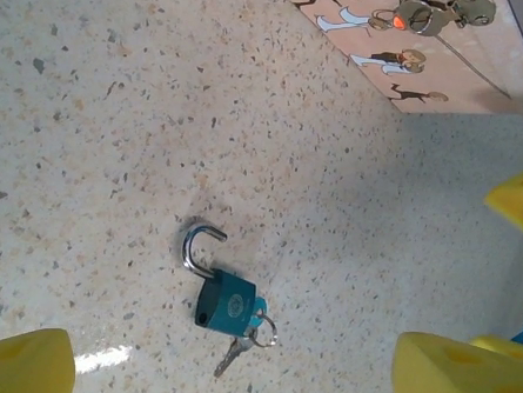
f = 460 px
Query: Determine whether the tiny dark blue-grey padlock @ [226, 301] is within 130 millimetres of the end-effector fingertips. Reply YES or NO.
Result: YES.
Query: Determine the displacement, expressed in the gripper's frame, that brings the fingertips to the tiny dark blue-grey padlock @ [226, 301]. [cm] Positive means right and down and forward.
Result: (-0.2, 5.6, 7.9)
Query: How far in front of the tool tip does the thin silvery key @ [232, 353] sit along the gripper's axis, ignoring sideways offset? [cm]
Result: 8.6
